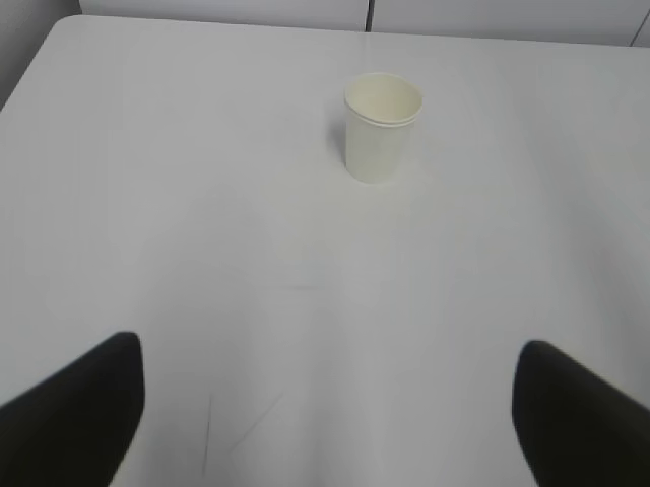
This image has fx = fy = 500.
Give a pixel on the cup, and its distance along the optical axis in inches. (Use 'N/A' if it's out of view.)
(381, 126), 16.2in
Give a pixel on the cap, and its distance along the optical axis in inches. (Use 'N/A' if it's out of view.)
N/A
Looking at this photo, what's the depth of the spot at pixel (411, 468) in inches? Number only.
12.3
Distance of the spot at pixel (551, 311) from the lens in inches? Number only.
15.6
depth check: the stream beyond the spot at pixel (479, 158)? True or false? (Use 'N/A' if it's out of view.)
N/A
